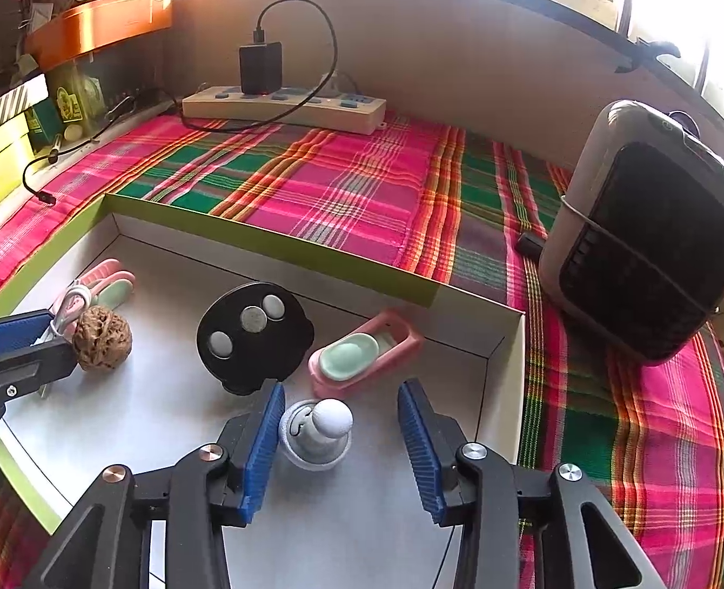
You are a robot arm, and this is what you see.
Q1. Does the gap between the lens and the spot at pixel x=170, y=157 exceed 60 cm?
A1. nope

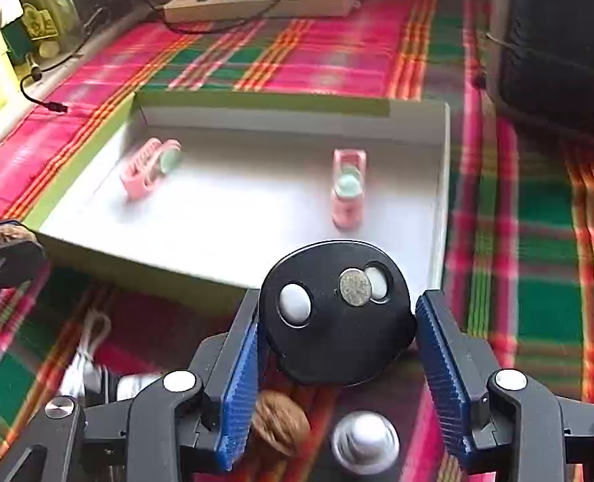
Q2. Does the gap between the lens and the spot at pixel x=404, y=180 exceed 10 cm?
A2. yep

